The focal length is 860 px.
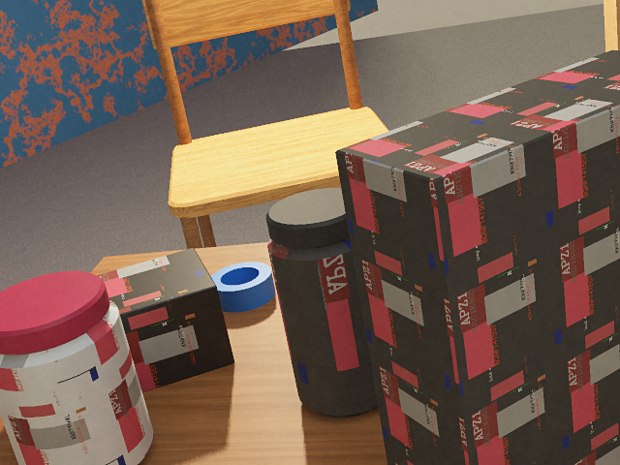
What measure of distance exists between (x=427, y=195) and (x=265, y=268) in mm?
396

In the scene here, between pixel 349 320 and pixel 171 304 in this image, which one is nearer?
pixel 349 320

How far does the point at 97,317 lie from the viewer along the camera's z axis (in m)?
0.47

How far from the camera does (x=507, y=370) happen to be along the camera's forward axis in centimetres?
34.8

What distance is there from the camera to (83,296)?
18.77 inches

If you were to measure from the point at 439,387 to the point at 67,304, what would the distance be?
0.22 meters

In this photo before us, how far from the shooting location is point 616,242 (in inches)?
14.32

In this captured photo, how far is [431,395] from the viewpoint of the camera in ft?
1.17

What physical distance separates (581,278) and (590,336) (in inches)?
1.15

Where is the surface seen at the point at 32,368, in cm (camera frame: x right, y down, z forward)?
(-14.8, 7.3, 45.5)

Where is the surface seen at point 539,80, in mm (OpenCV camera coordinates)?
(104, -69, 397)

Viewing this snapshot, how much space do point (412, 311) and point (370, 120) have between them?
57.25 inches

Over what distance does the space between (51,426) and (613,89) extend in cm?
33.3

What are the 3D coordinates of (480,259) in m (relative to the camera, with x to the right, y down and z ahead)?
(0.064, 0.010, 0.324)

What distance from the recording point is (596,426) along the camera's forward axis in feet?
1.27

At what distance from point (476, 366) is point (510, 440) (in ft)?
0.14

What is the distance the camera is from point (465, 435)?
344mm

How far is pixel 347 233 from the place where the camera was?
47.7 centimetres

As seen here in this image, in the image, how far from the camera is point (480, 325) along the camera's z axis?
0.33 meters
